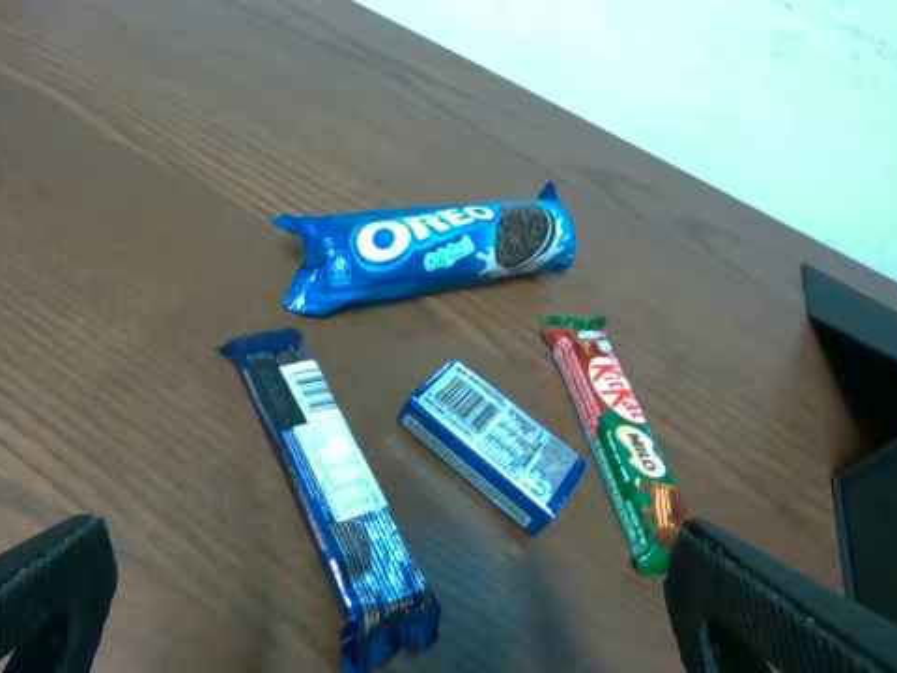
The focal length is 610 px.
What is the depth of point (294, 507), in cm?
23.5
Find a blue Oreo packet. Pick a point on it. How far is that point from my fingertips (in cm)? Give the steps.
Where the fingertips would meet: at (381, 552), depth ≈ 9.5 cm
Blue Oreo packet: at (400, 253), depth ≈ 30.0 cm
Forward = object depth − fingertip depth = 30.0 − 9.5 = 20.5 cm
Right of the fingertips ≈ 0.8 cm
Down from the fingertips ≈ -7.5 cm
Straight-line distance = √(forward² + right² + down²) = √(20.5² + 0.8² + (-7.5)²) = 21.8 cm
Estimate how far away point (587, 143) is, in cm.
53.8
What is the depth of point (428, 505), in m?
0.253
